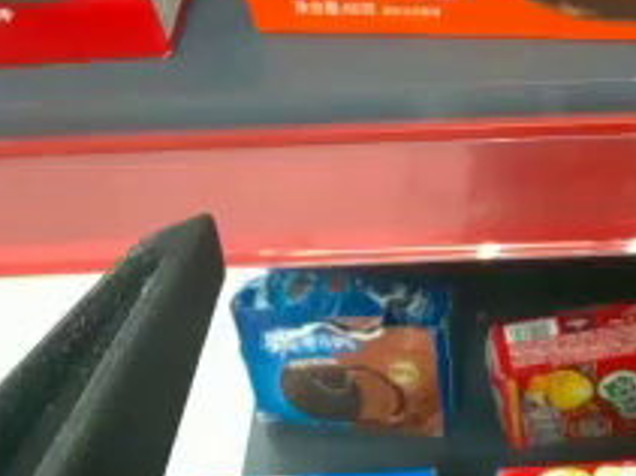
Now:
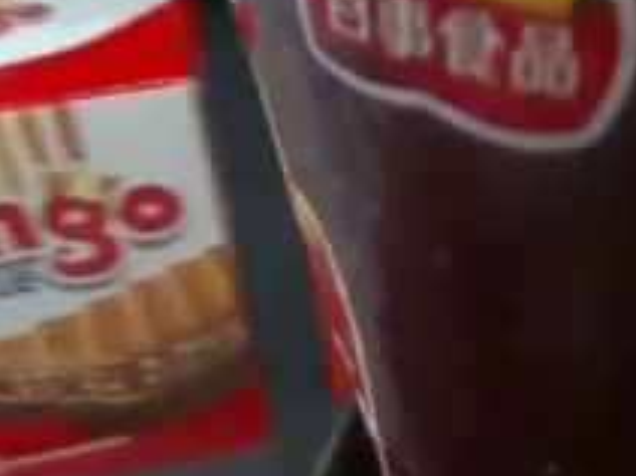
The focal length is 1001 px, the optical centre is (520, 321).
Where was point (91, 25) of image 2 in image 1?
out of view
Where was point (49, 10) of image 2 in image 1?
out of view
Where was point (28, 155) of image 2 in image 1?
out of view
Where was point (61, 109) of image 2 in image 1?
out of view
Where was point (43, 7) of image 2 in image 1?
out of view
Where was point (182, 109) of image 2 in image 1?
out of view
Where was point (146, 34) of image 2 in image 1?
out of view
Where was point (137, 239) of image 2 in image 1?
out of view
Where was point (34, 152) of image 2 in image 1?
out of view
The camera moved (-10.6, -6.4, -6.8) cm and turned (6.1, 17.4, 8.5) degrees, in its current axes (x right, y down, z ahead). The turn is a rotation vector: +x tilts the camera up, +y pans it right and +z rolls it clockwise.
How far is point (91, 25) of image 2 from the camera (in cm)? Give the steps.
Same point in image 1: out of view, so can't triangulate
Depth by eye ~ 18.5 cm
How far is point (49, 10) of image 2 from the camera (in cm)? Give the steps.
Same point in image 1: out of view, so can't triangulate
Depth by eye ~ 18.9 cm
